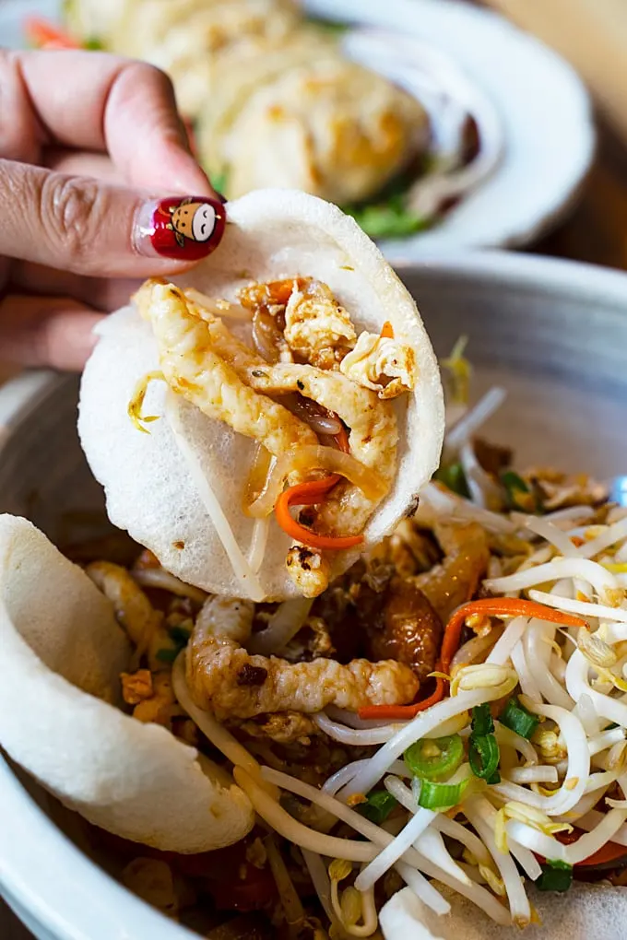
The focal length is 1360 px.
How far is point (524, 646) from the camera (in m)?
0.246
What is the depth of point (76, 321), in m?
0.286
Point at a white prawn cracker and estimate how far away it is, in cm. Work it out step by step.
Position in the image: (208, 450)
Edge pixels: (152, 551), (355, 224)
Apparent size = sqrt((355 - 152)^2 + (551 - 224)^2) = 385 px
Physical size: about 6.7 cm
Distance from the camera = focal length * physical size / apparent size = 1360 * 6.7 / 385 = 23.7 cm
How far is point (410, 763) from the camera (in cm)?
23.6
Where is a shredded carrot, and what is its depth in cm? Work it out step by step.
Position in the image: (454, 644)
Edge pixels: (360, 717), (535, 601)
Apparent size = sqrt((535 - 360)^2 + (717 - 601)^2) = 210 px
Physical size: about 3.8 cm
Distance from the camera = focal length * physical size / apparent size = 1360 * 3.8 / 210 = 24.6 cm
